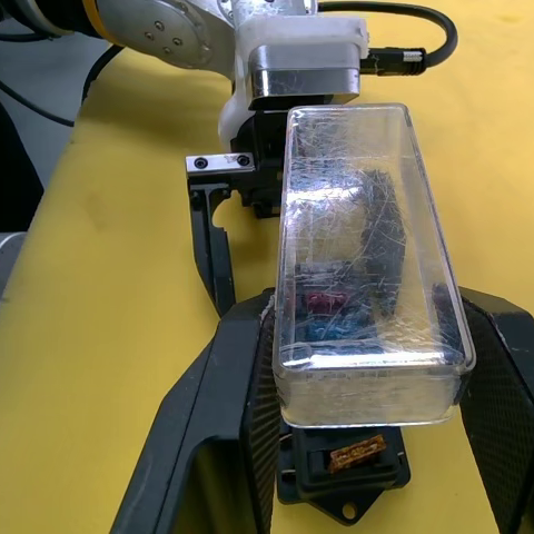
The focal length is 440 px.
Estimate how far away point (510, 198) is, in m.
0.263
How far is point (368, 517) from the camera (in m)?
0.165
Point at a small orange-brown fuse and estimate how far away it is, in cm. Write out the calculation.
Pixel: (357, 453)
Opposite edges: (329, 463), (385, 442)
Size in pixels = √((385 − 329)² + (463 − 442)²) = 60 px
Real size ≈ 2.2 cm
Distance from the camera = focal length × real size / size in pixels = 440 × 2.2 / 60 = 16.1 cm
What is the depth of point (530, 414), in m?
0.061
